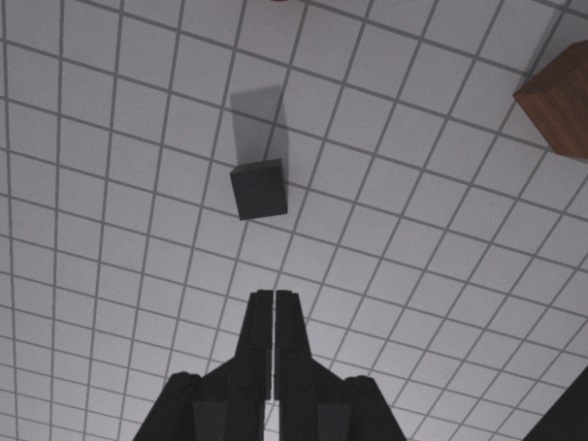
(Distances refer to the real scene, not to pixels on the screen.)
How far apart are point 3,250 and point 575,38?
53.4cm

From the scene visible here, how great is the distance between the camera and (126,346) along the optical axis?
33.3 centimetres

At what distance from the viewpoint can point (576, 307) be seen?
0.319 m

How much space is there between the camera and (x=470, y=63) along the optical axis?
0.241 metres

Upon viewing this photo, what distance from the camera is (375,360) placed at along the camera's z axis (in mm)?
341

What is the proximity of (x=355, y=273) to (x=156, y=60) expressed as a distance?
258 millimetres

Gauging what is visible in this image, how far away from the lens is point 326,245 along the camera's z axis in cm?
29.2

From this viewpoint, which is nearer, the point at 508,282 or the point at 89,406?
the point at 508,282

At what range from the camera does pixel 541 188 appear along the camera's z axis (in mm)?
276

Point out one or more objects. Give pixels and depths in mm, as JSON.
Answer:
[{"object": "block", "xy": [580, 98], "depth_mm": 218}, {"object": "cube", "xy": [260, 189], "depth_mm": 232}]

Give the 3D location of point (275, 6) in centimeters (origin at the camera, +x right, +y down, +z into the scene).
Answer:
(-1.5, -15.9, 22.5)

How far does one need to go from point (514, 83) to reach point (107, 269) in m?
0.401

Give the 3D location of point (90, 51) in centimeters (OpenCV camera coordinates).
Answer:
(-16.3, -13.4, 23.2)

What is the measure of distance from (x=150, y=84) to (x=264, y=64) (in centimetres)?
9.5

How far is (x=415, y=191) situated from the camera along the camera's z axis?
27.5 cm

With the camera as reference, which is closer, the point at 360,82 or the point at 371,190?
the point at 360,82

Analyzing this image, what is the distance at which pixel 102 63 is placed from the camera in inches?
9.25
